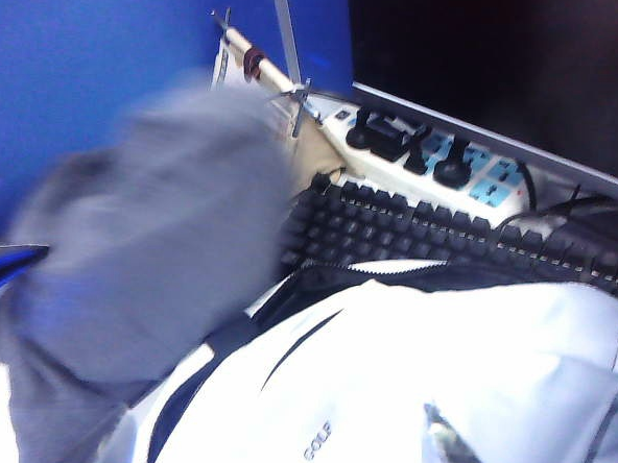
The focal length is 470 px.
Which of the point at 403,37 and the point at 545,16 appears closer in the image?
the point at 545,16

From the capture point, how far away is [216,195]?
340 mm

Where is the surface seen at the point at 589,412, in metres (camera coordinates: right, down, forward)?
(0.167, 0.108, 0.282)

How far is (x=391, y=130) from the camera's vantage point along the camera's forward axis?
0.544m

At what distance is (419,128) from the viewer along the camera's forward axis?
0.551 metres

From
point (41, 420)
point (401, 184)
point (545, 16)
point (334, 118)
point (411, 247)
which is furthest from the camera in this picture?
point (334, 118)

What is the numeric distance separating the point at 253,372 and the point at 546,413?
7.44 inches

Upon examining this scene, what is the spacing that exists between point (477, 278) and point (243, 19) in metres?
0.452

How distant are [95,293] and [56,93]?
0.265m

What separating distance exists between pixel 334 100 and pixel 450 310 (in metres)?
0.427

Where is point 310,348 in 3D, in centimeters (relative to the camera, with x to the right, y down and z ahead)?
(0.1, 8.1, 32.9)

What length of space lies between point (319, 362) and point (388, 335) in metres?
0.052

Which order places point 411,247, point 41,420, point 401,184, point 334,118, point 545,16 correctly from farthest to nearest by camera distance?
point 334,118 > point 401,184 > point 411,247 > point 41,420 > point 545,16

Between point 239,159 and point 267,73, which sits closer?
point 239,159

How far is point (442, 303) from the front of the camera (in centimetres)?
36.3

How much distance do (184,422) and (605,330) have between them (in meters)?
0.296

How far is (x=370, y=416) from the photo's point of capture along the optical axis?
12.17 inches

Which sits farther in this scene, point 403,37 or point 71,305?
point 403,37

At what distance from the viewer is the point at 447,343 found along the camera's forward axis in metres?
0.339

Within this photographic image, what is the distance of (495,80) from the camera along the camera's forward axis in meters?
0.362

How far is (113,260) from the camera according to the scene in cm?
32.0

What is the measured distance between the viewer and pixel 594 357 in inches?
12.39

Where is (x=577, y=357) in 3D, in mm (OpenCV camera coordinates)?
(181, 85, 318)
